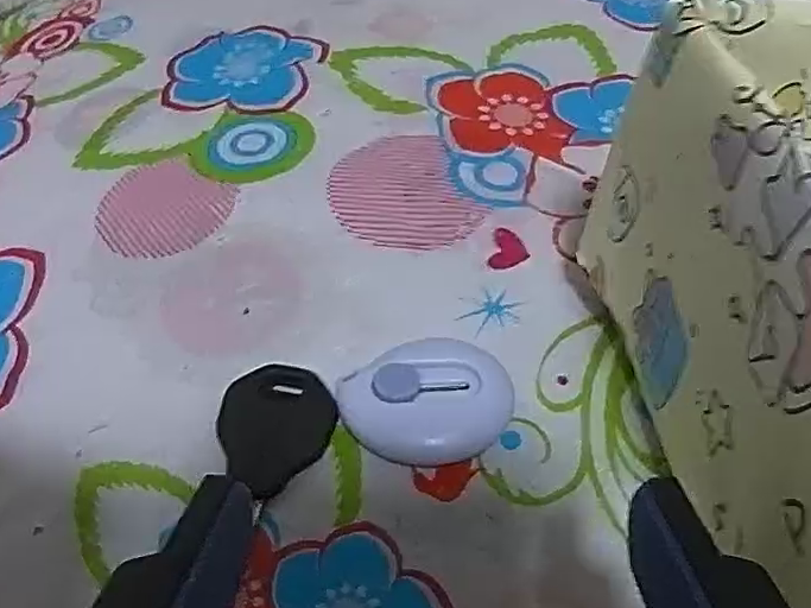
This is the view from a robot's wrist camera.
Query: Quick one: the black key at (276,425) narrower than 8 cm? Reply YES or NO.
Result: YES
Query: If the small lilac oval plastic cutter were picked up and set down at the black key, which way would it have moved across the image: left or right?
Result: left
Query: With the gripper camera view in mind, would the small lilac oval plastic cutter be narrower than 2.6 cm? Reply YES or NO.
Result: NO
